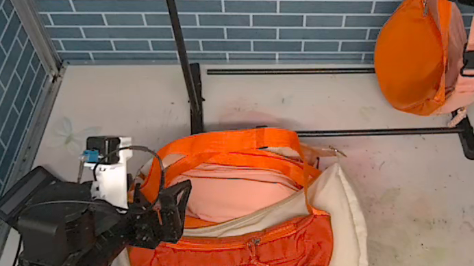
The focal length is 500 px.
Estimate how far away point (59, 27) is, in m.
1.190
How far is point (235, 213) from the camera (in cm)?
84.3
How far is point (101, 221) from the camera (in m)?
0.583
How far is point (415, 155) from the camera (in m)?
1.078
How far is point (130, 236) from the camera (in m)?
0.607
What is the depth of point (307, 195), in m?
0.812
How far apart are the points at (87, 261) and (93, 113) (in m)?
0.625
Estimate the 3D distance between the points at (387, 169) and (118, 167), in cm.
62.0
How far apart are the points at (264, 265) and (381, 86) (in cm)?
54.6
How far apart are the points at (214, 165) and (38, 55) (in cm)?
59.1
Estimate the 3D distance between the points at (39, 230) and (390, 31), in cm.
82.6
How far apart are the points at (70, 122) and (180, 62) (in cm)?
32.4
